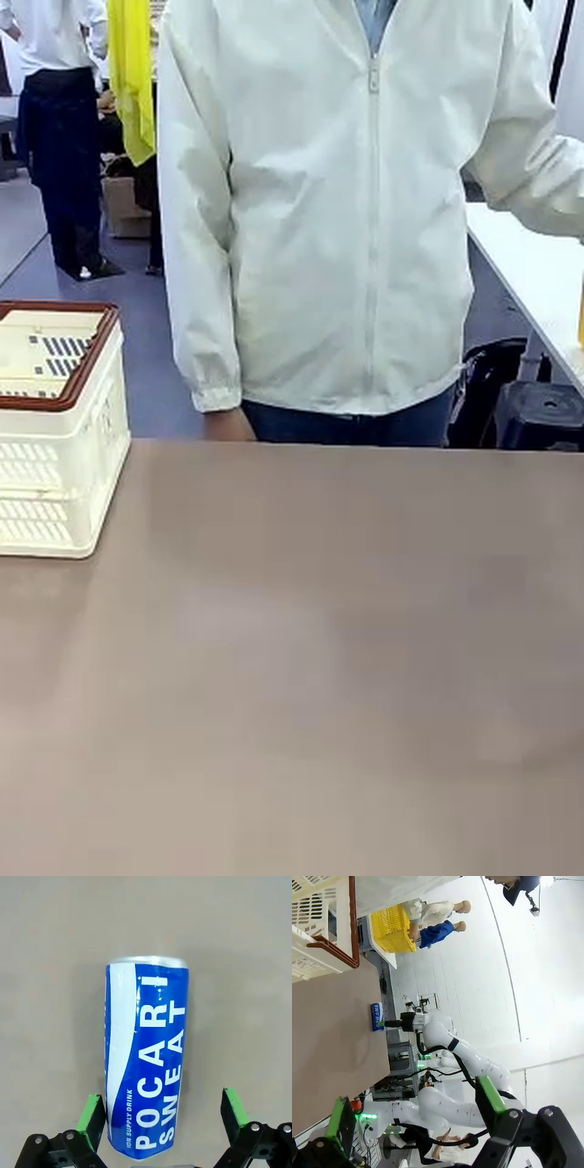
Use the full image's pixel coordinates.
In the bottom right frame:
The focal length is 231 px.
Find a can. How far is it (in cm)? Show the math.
Position in the image: (377, 1017)
Opposite edges: (376, 1003), (378, 1030)
Span in the image = sqrt((378 - 376)**2 + (1030 - 1003)**2) = 27 px
Actual span ~ 12.9 cm
Distance = focal length * actual span / span in the image = 231 * 12.9 / 27 = 110.4 cm
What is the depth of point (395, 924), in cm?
141.8
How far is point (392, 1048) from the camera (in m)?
3.462
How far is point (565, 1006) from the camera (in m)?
3.987
